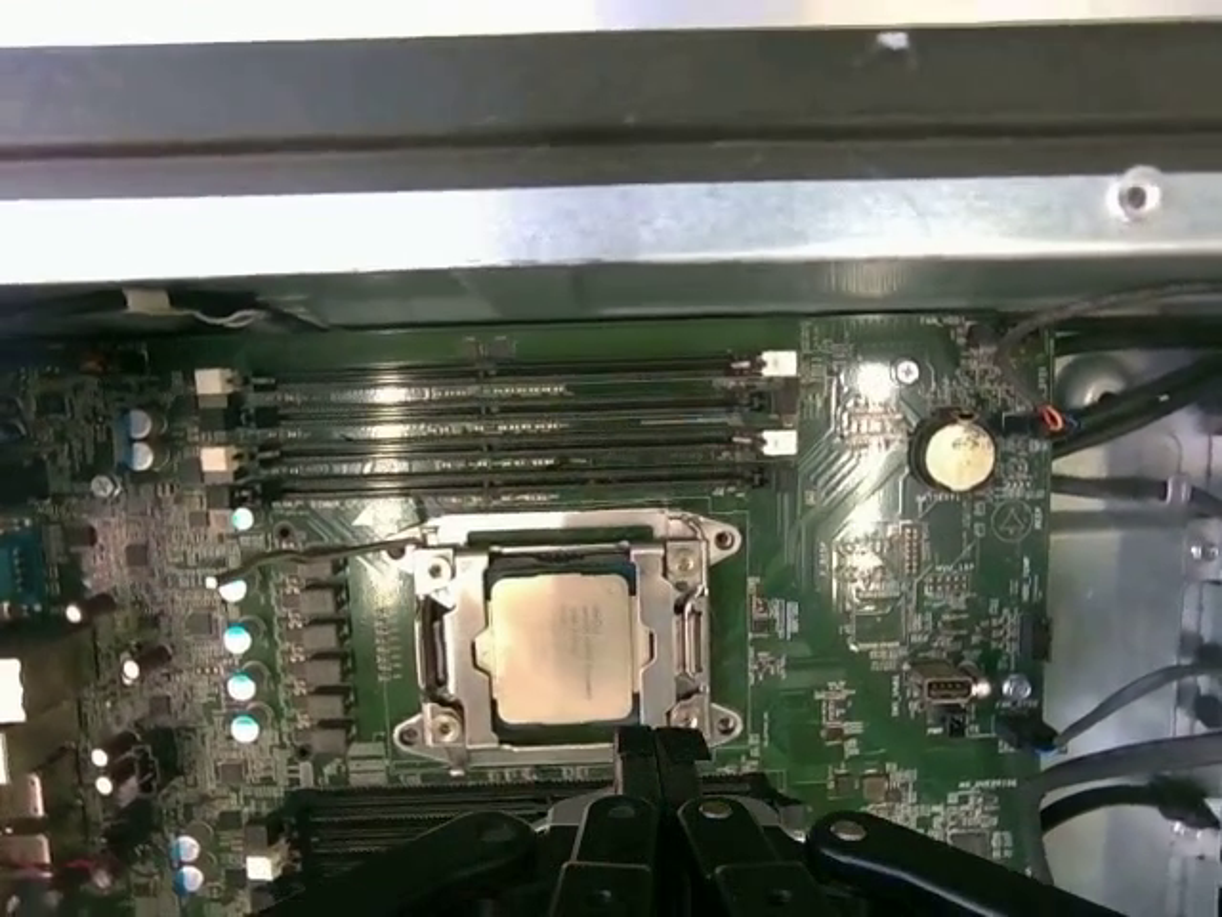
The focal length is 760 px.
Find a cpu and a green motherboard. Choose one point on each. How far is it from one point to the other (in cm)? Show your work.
Cpu: pixel (554, 648), depth ~ 21.6 cm
Green motherboard: pixel (858, 572), depth ~ 22.4 cm
Difference across the image ~ 9.2 cm
Depth difference = 22.4 - 21.6 = 0.8 cm
Total distance = sqrt(difference across the image**2 + depth difference**2) = sqrt(9.2**2 + 0.8**2) = 9.2 cm
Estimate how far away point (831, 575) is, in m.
0.224
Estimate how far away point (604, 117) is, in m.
0.063
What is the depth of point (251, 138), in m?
0.063
